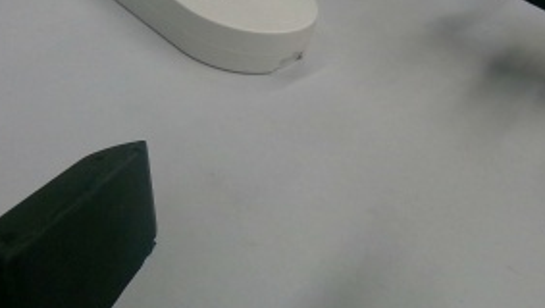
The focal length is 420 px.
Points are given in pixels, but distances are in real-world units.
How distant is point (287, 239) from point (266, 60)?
4.51 inches

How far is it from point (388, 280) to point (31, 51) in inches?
8.36

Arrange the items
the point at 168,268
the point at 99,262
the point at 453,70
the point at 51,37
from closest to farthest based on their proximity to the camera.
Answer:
the point at 99,262, the point at 168,268, the point at 51,37, the point at 453,70

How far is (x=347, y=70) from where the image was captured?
0.287m

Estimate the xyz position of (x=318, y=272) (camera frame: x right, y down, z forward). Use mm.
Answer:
(20, 49, 177)

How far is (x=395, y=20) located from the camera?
36.2cm

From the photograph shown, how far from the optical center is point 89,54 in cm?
23.7

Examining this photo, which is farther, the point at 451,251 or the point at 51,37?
the point at 51,37

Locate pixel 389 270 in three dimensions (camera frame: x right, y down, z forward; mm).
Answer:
(52, 52, 184)

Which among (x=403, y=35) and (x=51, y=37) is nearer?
(x=51, y=37)

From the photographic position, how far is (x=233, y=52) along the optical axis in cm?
24.2

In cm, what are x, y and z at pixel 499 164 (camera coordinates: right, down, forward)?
(14.5, 0.7, 25.3)

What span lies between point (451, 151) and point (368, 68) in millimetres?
86

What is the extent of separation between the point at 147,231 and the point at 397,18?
1.117 feet

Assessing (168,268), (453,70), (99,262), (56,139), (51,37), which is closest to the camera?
(99,262)

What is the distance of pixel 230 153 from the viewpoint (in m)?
0.211

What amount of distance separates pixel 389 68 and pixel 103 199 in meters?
0.266

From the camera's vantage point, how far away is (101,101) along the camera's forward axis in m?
0.216

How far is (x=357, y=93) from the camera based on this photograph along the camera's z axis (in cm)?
27.0

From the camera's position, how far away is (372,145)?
9.38 inches

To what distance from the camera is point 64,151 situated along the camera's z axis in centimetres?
19.1

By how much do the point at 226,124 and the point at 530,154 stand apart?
20.6 cm
